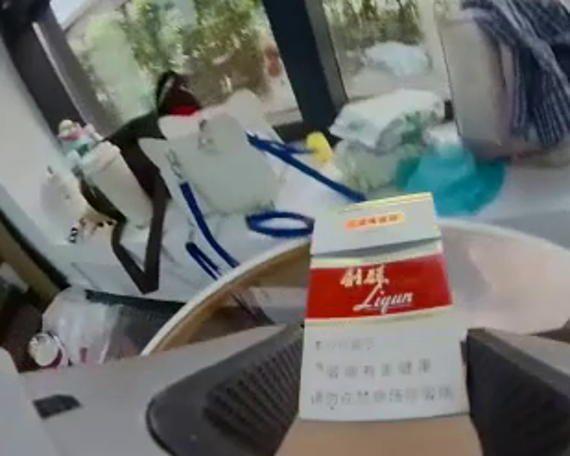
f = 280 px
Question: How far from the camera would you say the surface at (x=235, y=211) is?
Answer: About 0.518 m from the camera.

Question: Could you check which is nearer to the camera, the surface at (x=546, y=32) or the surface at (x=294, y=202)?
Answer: It looks like the surface at (x=546, y=32) is nearer.

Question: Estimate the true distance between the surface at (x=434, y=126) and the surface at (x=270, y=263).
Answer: My estimate is 0.384 m.

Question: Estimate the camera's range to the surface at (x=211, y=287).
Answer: That's 0.364 m.

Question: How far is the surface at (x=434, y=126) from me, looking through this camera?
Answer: About 0.445 m from the camera.

